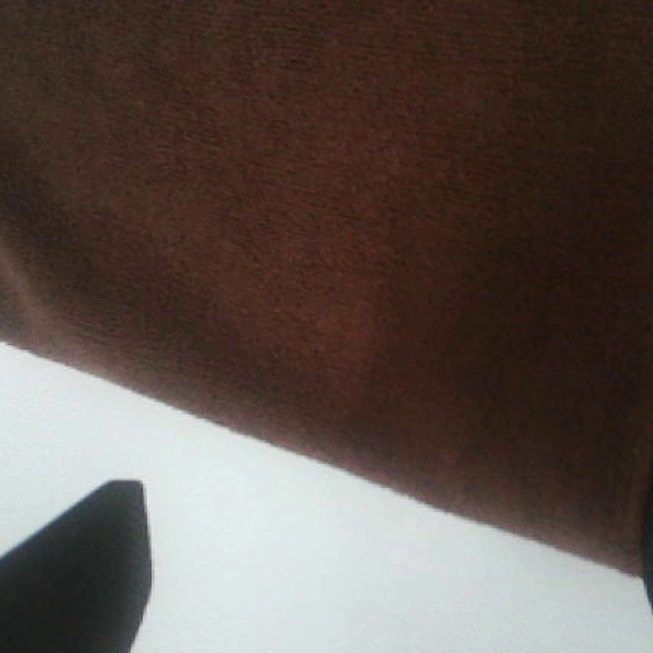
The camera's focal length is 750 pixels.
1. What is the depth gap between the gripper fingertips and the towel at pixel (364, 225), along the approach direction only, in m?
0.039 meters
